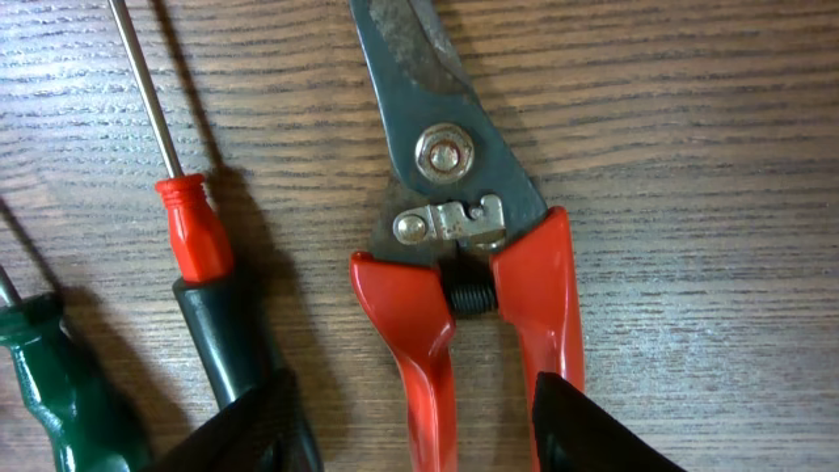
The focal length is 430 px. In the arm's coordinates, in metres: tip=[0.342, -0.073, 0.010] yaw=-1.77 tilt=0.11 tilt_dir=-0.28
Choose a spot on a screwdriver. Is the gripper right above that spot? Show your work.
Screwdriver: at (83, 412)
Where the gripper would land: (414, 371)
Offset right in the image ≈ -0.088 m
Offset up in the image ≈ -0.018 m
Image right, in the arm's axes = (cos(yaw), sin(yaw)) = (cos(-1.77), sin(-1.77)) = (-0.198, -0.980)
Image up, in the arm's axes = (-sin(yaw), cos(yaw)) = (0.980, -0.198)
Move = offset right × image right + offset up × image up = -0.088 × (-0.198, -0.980) + (-0.018) × (0.980, -0.198) = (0.000, 0.090) m
Target = tip + move = (0.342, -0.073) + (0.000, 0.090) = (0.342, 0.017) m
Length of the move = √(0.000² + 0.090²) = 0.090 m
Lined up (within 0.02 m)? 0.090 ≥ 0.02, so no
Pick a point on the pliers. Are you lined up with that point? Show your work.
Pliers: at (467, 218)
Where the gripper would land: (414, 371)
Offset right in the image ≈ 0.012 m
Offset up in the image ≈ 0.037 m
Image right, in the arm's axes = (cos(yaw), sin(yaw)) = (cos(-1.77), sin(-1.77)) = (-0.198, -0.980)
Image up, in the arm's axes = (-sin(yaw), cos(yaw)) = (0.980, -0.198)
Move = offset right × image right + offset up × image up = 0.012 × (-0.198, -0.980) + 0.037 × (0.980, -0.198) = (0.034, -0.019) m
Target = tip + move = (0.342, -0.073) + (0.034, -0.019) = (0.376, -0.092) m
Length of the move = √(0.034² + (-0.019)²) = 0.039 m
Lined up (within 0.02 m)? 0.039 ≥ 0.02, so no
